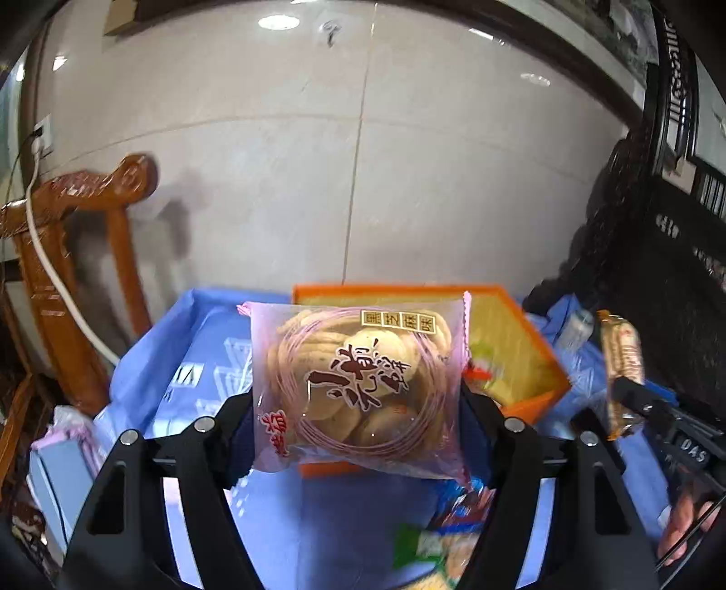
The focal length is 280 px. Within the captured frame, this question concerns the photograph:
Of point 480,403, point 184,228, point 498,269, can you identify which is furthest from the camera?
point 498,269

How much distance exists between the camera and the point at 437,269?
51.5cm

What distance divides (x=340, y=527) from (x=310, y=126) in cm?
50.6

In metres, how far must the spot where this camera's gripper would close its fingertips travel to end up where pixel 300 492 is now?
0.23

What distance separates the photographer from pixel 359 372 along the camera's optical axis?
0.10 metres

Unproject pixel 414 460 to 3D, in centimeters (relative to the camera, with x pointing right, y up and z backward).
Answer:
(2.1, -6.1, -9.1)

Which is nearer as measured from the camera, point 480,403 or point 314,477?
point 480,403

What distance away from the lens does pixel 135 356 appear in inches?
11.91

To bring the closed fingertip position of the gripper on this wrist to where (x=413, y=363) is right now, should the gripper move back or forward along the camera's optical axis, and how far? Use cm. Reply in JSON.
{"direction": "back", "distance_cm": 2.8}

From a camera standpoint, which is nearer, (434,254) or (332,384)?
(332,384)

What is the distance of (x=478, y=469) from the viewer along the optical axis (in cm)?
7.2

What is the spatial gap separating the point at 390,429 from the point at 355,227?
15.34 inches

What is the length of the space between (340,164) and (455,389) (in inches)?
14.54

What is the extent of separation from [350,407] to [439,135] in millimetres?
410

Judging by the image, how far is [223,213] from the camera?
0.40 meters

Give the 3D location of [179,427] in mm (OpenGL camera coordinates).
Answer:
(-240, -170, -286)

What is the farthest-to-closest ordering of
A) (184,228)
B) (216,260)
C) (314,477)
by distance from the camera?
(216,260) → (184,228) → (314,477)

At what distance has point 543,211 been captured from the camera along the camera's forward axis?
0.45m

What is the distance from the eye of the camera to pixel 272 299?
0.48m

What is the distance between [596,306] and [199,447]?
28.11 inches

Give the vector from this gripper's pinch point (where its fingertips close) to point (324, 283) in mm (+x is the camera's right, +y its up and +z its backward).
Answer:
(-64, 64, -377)

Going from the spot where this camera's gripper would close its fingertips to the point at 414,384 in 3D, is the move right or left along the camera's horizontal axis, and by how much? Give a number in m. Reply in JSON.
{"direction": "right", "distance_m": 0.021}

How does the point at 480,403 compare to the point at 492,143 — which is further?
the point at 492,143

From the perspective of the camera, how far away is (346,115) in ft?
1.09

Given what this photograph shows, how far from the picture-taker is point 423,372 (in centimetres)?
10.2

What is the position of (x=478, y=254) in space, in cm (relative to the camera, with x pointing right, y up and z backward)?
(22.9, 8.6, -50.2)

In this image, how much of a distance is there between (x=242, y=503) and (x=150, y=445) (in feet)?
0.85
